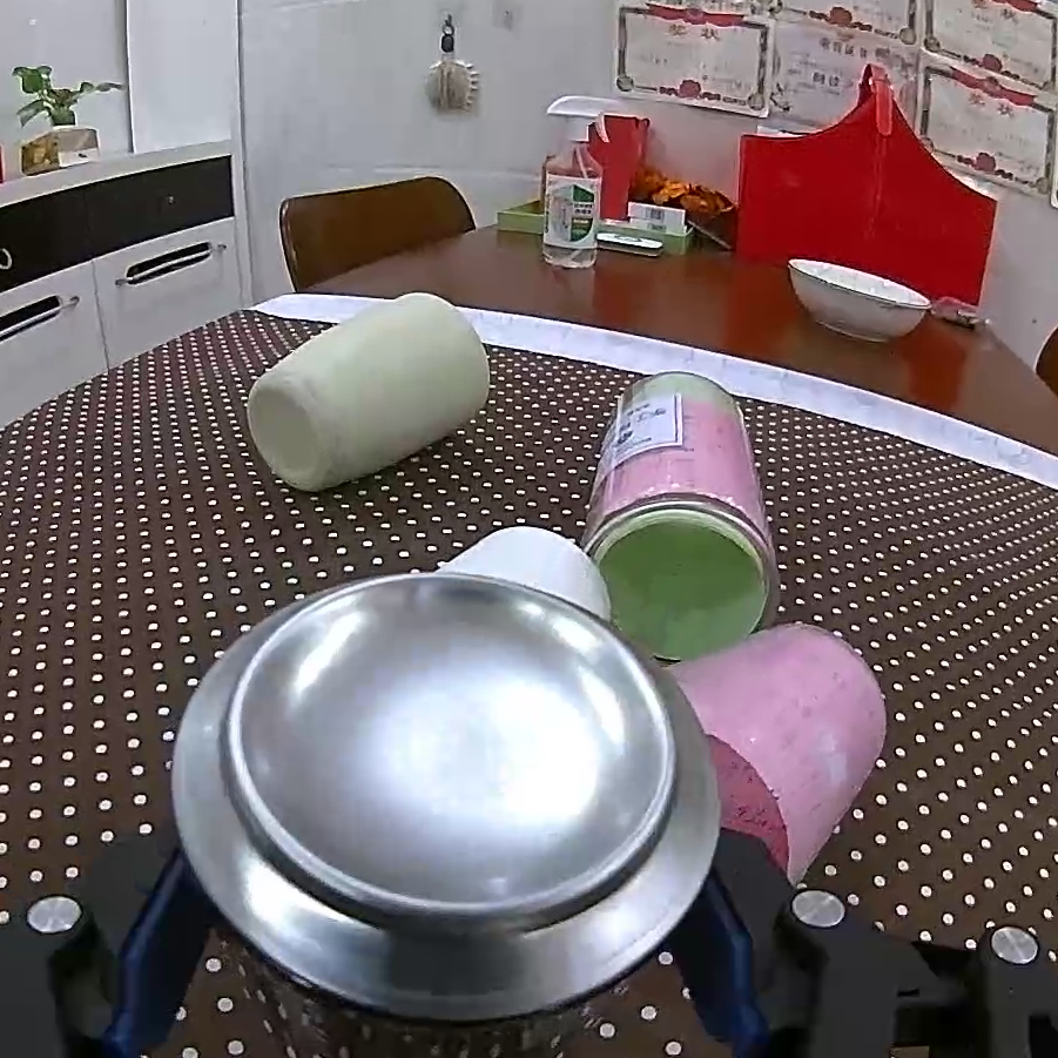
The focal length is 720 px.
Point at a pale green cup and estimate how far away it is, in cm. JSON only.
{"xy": [368, 408], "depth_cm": 31.0}
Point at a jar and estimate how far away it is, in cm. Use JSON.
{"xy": [679, 519], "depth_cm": 21.0}
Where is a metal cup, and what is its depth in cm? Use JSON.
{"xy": [444, 789], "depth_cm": 7.3}
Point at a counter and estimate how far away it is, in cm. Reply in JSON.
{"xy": [21, 613], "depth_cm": 26.4}
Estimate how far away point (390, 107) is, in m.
1.214
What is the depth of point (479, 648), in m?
0.086
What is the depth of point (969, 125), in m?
0.772
